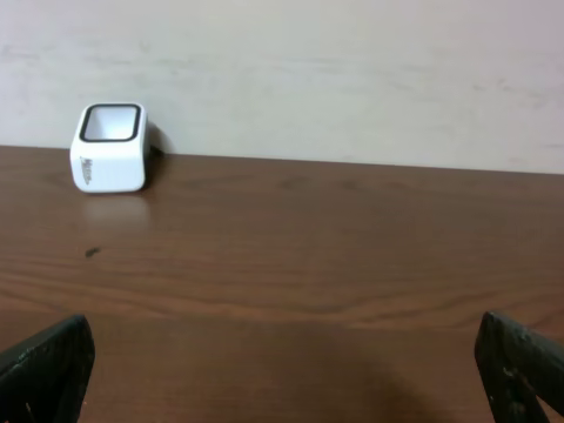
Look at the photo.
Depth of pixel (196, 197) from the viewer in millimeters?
Approximately 490 mm.
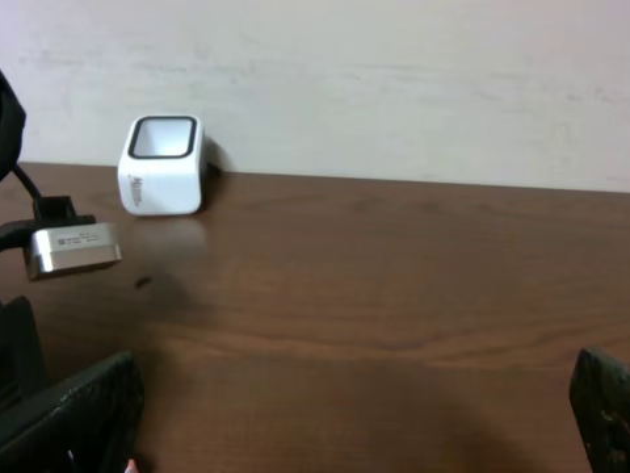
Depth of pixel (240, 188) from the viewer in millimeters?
Approximately 574 mm.
